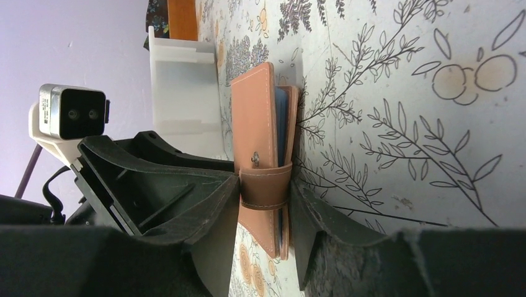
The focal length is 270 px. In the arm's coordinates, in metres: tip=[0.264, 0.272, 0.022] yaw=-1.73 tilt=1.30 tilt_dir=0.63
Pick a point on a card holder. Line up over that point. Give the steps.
Card holder: pixel (265, 177)
Going straight down, the gripper lands at: (264, 184)
Error right in the image ≈ 0.010 m
Error up in the image ≈ 0.006 m
Image right, in the arm's axes = (cos(yaw), sin(yaw)) = (cos(-1.73), sin(-1.73)) = (-0.159, -0.987)
Image up, in the arm's axes = (-sin(yaw), cos(yaw)) = (0.987, -0.159)
Move = error right × image right + error up × image up = 0.010 × (-0.159, -0.987) + 0.006 × (0.987, -0.159) = (0.004, -0.011) m
Target = tip + move = (0.264, 0.272) + (0.004, -0.011) = (0.268, 0.261) m
Length of the move = √(0.004² + (-0.011)²) = 0.012 m
Lined up to begin with (within 0.02 m)? 0.012 < 0.02, so yes
